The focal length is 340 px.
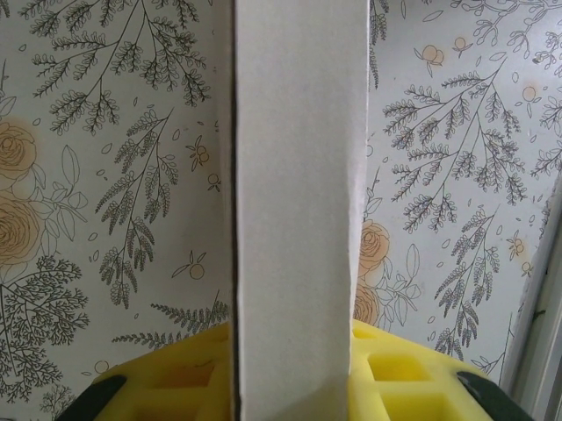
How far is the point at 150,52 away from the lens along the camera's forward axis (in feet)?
0.595

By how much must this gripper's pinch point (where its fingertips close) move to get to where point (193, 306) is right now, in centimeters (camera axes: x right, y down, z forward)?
(-5.2, 1.9, 9.7)

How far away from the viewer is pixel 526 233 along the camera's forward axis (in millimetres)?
215

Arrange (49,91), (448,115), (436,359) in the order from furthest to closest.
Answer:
1. (448,115)
2. (49,91)
3. (436,359)

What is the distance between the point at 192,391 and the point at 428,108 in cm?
19.9

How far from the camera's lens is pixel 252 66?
54 millimetres

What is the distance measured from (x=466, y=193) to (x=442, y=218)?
0.022 meters

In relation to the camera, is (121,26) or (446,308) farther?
(446,308)

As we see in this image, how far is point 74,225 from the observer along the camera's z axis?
181mm

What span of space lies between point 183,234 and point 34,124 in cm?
9.5

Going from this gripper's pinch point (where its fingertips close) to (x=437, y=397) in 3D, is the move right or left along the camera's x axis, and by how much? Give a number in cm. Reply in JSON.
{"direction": "right", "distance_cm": 2.4}

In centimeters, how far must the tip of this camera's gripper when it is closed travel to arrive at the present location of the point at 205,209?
11.1

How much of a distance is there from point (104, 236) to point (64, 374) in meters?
0.078

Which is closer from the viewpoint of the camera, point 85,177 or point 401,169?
point 85,177

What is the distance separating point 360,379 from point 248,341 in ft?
0.072

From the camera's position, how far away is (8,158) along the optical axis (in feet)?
0.574

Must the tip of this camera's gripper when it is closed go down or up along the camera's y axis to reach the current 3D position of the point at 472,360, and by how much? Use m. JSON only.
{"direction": "down", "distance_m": 0.061}

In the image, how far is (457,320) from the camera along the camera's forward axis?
0.695 feet

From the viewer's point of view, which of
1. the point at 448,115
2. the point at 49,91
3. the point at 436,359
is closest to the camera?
the point at 436,359

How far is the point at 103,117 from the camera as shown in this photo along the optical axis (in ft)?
0.591

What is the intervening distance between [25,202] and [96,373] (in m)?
0.100

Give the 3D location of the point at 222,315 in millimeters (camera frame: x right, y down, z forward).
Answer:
(-35, 59, 193)

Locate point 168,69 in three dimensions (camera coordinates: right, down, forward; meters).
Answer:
(-0.062, -0.076, 0.183)

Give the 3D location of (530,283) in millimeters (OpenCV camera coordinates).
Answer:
(159, 47, 217)

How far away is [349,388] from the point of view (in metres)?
0.061

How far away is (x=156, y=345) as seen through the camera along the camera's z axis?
0.189 m
